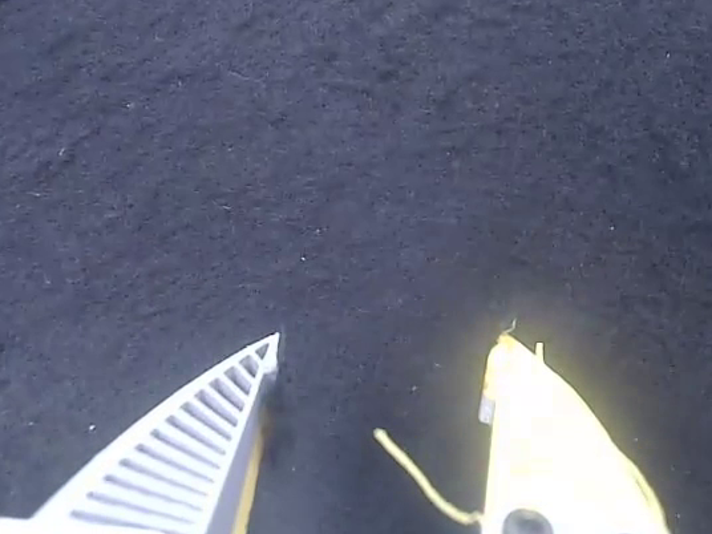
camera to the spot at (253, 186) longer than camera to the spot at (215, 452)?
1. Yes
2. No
1.

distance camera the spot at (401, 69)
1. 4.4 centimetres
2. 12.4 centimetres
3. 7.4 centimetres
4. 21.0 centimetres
4.

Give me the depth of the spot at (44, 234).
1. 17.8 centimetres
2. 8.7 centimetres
1.

